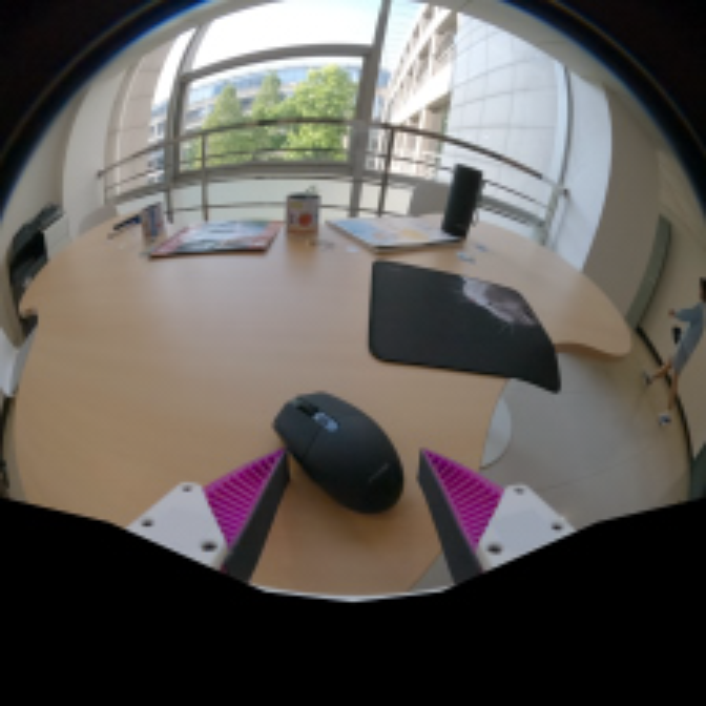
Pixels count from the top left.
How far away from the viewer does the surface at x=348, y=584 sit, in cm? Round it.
13 centimetres

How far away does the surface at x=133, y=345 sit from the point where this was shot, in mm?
258 millimetres

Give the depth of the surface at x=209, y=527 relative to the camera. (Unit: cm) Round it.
7 centimetres

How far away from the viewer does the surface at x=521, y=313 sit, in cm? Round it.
40 centimetres

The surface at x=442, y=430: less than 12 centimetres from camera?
No

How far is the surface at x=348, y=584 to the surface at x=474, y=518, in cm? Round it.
11 centimetres

